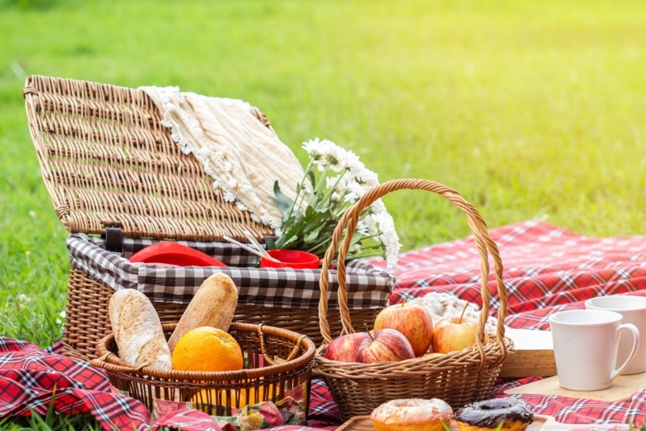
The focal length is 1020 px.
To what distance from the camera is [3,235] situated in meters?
4.57

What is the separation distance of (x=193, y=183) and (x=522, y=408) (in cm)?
167

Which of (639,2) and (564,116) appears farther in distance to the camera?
(639,2)

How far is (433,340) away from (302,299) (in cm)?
45

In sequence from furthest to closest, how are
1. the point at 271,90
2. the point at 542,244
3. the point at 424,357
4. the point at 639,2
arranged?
the point at 639,2 → the point at 271,90 → the point at 542,244 → the point at 424,357

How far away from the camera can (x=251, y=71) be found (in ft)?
28.1

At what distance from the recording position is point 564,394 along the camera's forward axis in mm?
2604

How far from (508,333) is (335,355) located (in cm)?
71

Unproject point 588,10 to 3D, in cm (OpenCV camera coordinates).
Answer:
(334, -257, 1270)

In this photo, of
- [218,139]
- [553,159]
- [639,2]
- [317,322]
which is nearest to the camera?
[317,322]

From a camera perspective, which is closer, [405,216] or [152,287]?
[152,287]

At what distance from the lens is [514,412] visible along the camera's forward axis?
2.32 metres

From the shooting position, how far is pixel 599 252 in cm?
399

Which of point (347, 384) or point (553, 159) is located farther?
point (553, 159)

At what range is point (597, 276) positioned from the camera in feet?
11.7

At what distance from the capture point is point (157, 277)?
2759mm

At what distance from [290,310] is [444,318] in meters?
0.45

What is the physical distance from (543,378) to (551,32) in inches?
348

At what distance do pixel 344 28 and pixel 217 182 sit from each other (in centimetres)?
771

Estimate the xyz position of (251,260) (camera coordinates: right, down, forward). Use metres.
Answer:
(-0.25, 0.15, 3.53)

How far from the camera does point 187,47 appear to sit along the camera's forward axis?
9368 millimetres

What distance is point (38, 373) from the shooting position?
8.19 feet

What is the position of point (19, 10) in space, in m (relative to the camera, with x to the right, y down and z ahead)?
(-3.25, -2.19, 11.06)
